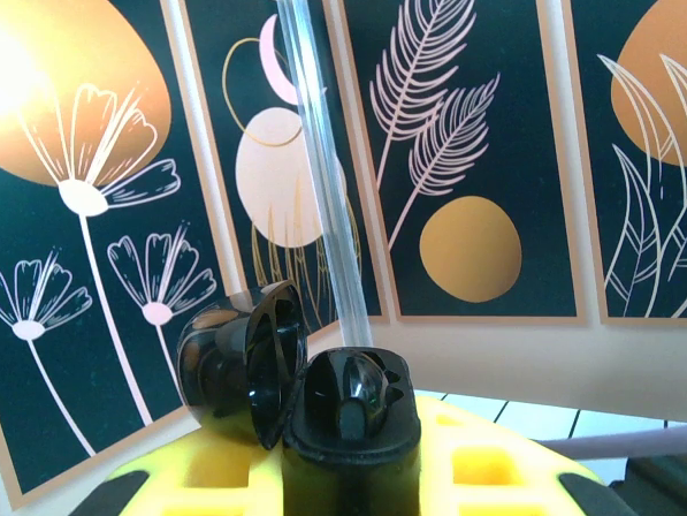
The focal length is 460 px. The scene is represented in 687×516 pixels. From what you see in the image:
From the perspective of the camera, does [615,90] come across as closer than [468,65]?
Yes

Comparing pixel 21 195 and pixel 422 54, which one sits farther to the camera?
pixel 422 54

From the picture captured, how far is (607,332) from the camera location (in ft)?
2.171

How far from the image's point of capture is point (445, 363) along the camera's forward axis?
0.832m

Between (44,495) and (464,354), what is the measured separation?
0.630 meters

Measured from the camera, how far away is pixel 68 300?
1.711ft

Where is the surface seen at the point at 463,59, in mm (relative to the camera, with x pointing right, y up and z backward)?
(185, 306, -696)

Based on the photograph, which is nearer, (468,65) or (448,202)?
(468,65)

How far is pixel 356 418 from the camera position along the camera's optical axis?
6.7 cm

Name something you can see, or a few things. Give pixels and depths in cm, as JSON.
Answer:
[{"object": "black charging case", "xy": [349, 432], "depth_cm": 6.6}, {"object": "metal post", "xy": [320, 150], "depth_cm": 86.2}]

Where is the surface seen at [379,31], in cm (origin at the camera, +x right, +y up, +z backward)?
(6.1, 38.4, -76.6)

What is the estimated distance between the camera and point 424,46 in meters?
0.726

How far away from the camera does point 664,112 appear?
56.7 centimetres

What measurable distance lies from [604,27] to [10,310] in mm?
782

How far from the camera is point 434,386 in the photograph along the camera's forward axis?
854 millimetres

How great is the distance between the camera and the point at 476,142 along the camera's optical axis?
712 mm

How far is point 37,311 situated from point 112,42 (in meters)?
0.349

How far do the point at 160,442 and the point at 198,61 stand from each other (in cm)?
54.8
